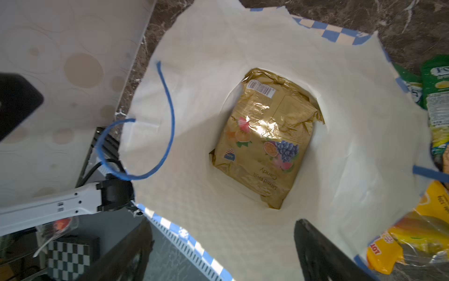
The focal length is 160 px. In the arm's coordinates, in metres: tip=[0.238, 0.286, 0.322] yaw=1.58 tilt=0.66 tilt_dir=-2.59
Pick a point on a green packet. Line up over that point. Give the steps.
Green packet: pixel (410, 76)
Where the gripper would land: (269, 172)
Gap right in the image ≈ 0.260 m
Gap up in the image ≈ 0.173 m
Image right, in the arm's axes = (cos(yaw), sin(yaw)) = (cos(1.58), sin(1.58)) = (-0.009, 1.000)
Image up, in the arm's axes = (-sin(yaw), cos(yaw)) = (-1.000, -0.009)
Move = gap right × image right + gap up × image up = 0.260 × (-0.009, 1.000) + 0.173 × (-1.000, -0.009) = (-0.175, 0.258) m
Goal = tip + move = (0.238, 0.286) + (-0.175, 0.258) = (0.063, 0.544) m
Distance to move = √((-0.175)² + 0.258²) = 0.312 m
Lined up already (within 0.02 m)? 0.312 ≥ 0.02, so no
